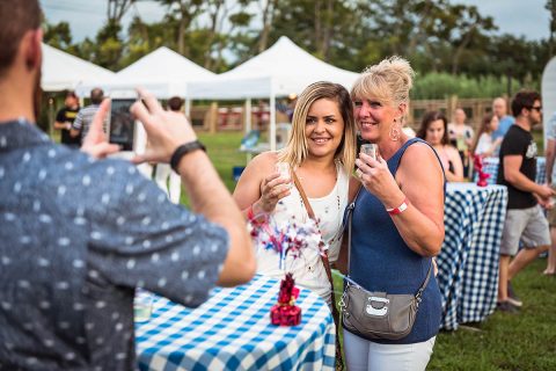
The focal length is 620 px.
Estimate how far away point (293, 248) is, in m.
1.979
